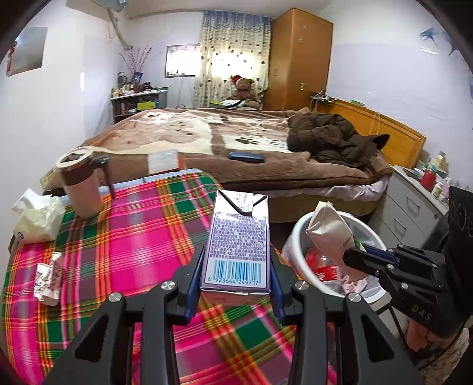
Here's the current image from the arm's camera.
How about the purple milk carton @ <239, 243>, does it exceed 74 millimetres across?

nope

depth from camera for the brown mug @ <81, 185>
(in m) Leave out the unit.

0.253

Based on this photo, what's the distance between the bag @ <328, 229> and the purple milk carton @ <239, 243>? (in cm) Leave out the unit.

10.6

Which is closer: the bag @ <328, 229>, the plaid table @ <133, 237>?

bag

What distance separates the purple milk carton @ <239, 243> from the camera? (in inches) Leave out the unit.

4.0

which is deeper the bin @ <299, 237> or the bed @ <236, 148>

bed

